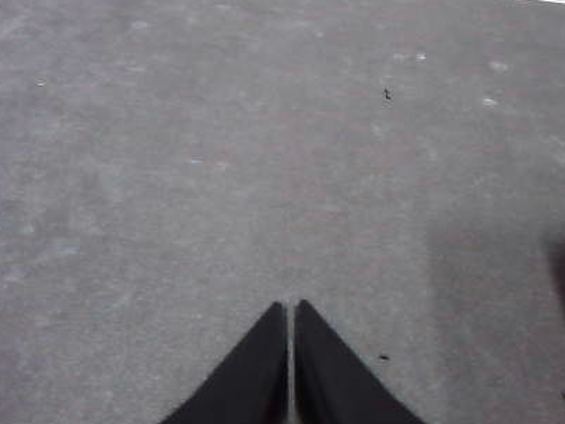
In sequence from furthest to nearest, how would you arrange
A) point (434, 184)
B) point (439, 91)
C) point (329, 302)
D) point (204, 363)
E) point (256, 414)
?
point (439, 91), point (434, 184), point (329, 302), point (204, 363), point (256, 414)

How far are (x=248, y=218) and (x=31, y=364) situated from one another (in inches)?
5.05

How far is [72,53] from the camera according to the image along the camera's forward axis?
1.579 feet

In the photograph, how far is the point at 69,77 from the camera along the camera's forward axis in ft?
1.479

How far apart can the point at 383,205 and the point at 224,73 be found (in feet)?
0.605

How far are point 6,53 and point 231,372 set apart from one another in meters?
0.444

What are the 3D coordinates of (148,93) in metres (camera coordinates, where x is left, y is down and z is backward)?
(0.093, -0.083, -0.442)

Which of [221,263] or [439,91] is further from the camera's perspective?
[439,91]

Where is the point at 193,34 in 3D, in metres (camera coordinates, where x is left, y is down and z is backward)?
(0.076, -0.151, -0.533)

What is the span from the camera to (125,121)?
0.410 m

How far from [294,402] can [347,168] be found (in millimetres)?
284

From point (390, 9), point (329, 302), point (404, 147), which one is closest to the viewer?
point (329, 302)

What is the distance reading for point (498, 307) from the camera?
11.99 inches

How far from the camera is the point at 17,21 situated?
520 millimetres

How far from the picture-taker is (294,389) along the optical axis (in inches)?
4.83

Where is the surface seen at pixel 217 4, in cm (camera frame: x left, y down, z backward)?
(6.2, -19.8, -59.8)

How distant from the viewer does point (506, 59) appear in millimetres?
549

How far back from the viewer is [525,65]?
0.541 m

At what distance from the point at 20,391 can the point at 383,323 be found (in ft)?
0.495

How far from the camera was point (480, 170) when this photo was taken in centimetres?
40.1

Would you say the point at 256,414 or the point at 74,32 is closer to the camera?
the point at 256,414

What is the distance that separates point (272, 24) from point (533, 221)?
1.022 ft

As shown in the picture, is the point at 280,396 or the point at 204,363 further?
the point at 204,363
